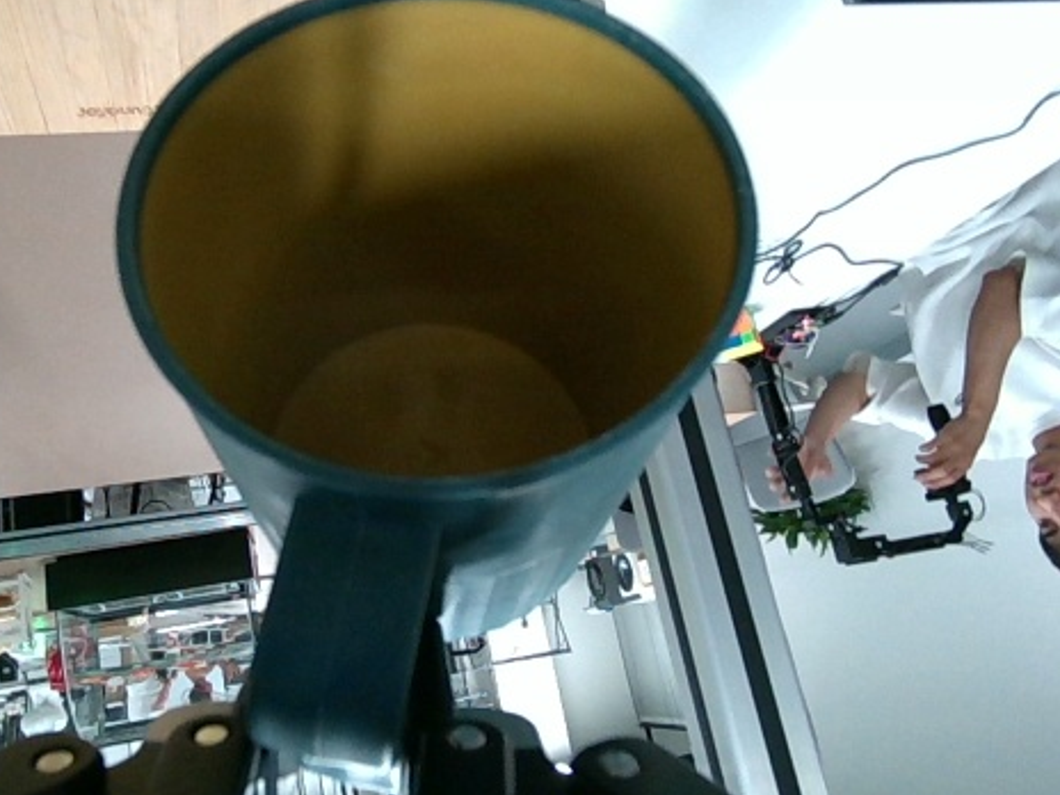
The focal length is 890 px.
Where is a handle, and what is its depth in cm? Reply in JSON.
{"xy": [350, 608], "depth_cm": 10.6}
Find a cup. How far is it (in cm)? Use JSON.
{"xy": [437, 245], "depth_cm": 17.9}
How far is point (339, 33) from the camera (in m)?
0.132
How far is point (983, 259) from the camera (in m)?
1.553
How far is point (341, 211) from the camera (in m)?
0.163
